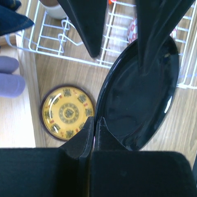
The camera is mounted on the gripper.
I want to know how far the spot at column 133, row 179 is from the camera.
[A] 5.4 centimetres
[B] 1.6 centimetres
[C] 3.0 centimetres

[C]

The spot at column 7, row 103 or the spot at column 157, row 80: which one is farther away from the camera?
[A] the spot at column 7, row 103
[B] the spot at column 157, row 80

[A]

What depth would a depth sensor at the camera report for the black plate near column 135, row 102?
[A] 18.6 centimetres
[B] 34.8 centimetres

[A]

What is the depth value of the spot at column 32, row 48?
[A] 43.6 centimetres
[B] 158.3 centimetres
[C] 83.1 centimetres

[A]

